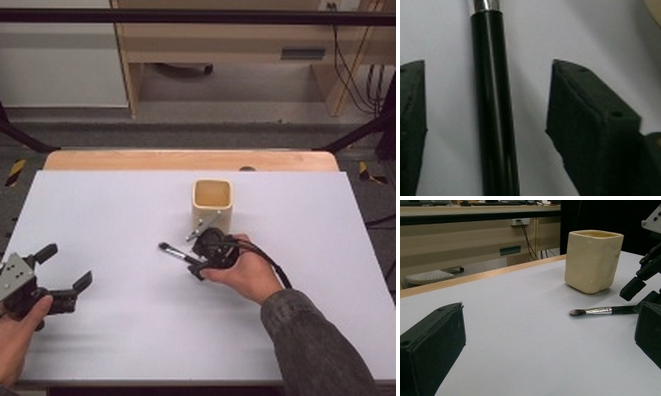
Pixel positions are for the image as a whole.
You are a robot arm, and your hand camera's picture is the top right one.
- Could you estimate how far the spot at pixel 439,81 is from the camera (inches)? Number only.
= 4.7
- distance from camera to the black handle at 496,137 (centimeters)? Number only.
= 11.2
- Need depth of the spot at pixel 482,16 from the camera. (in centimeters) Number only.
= 11.8
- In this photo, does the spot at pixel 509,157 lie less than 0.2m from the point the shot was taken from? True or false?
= True
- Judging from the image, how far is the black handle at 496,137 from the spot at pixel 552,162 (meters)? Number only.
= 0.023
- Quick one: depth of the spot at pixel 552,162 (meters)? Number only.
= 0.124
